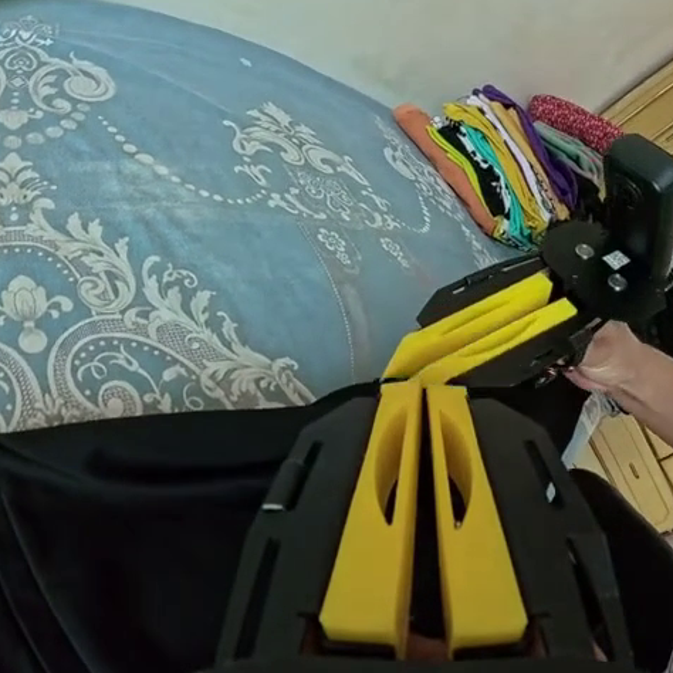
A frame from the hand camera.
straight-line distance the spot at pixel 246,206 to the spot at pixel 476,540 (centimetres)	40.0
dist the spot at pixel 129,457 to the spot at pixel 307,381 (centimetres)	15.8
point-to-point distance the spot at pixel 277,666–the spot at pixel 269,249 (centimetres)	37.0
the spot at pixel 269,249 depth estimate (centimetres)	38.7
